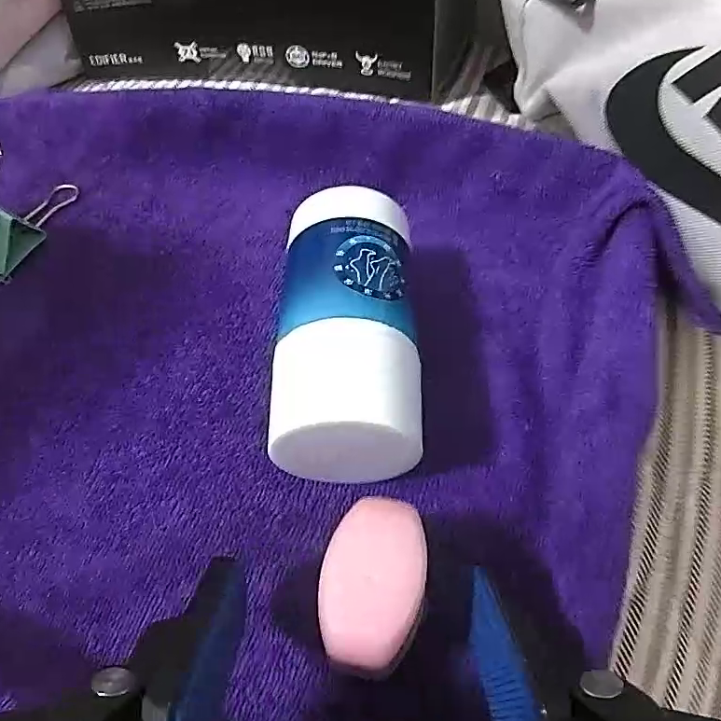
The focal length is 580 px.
**how long is the pink oval eraser at (374, 600)
Use inches.**
About 1.3in

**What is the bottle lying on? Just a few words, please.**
A purple towel-like cloth

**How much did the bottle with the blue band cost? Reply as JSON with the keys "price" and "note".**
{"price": null, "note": "The photo doesn't show what the bottle cost, so I can't tell."}

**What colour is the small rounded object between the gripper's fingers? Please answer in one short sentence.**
It is light pink.

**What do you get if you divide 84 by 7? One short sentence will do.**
84 divided by 7 is 12.

